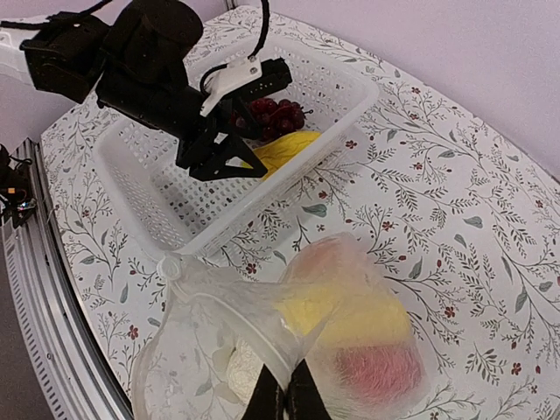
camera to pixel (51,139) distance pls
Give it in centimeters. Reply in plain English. Seen from the camera, pixel (51,139) lies at a depth of 57.4cm.
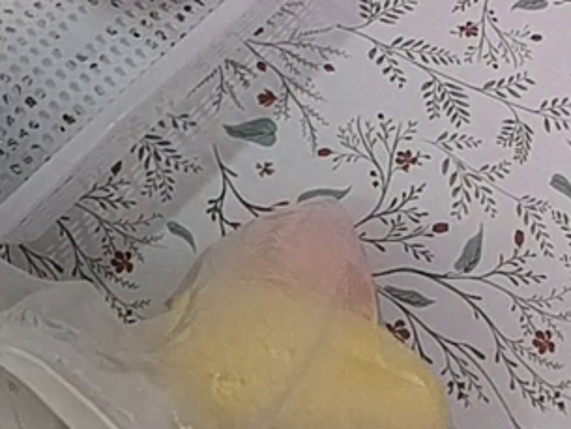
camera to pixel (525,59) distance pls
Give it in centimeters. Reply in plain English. Seen from the camera, pixel (525,59) lies at a depth of 41.5cm.
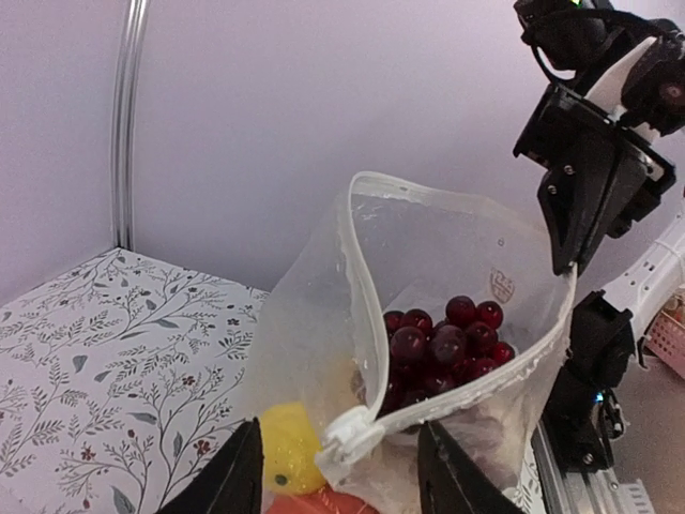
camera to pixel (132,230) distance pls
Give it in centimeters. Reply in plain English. Seen from the camera, pixel (132,230) lies at a depth of 64.9cm.
